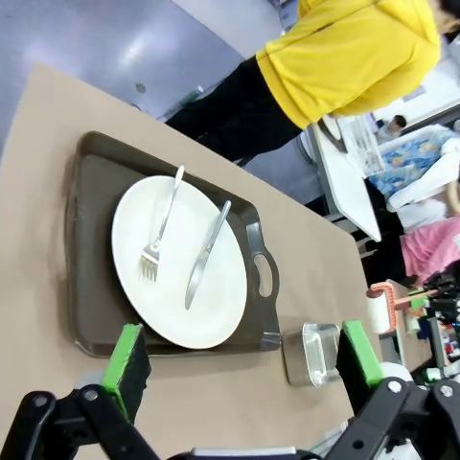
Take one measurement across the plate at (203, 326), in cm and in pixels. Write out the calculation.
Physical size ~ 25.2 cm
Edge pixels: (138, 182), (219, 343)
Size in the image = sqrt((219 - 138)**2 + (343 - 182)**2) = 180 px
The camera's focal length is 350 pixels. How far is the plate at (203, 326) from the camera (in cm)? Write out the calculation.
Depth = focal length * physical size / size in the image = 350 * 25.2 / 180 = 49.0 cm
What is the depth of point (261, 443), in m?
0.49
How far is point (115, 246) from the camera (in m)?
0.40
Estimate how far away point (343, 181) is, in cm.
152.4
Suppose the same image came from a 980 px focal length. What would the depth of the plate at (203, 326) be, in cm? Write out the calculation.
Depth = focal length * physical size / size in the image = 980 * 25.2 / 180 = 137.2 cm
